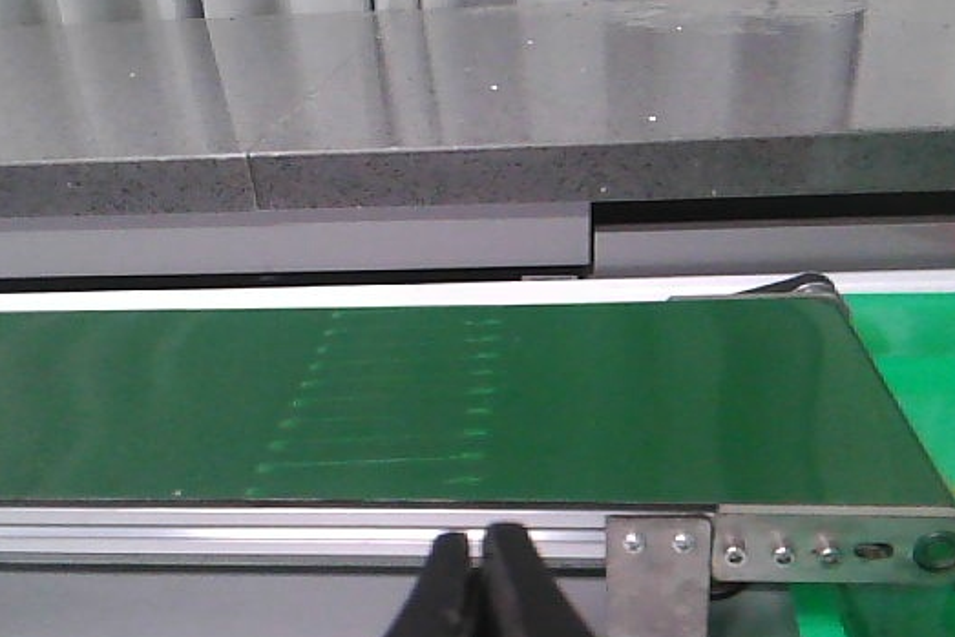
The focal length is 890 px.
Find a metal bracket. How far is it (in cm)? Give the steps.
Position in the image: (654, 555)
Edge pixels: (608, 594), (709, 594)
Apparent size = 709 - 608 = 101 px
True size ≈ 3.3 cm
Depth = focal length × true size / apparent size = 890 × 3.3 / 101 = 29.1 cm
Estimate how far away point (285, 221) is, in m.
0.611
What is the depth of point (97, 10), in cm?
114.8
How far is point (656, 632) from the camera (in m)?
0.306
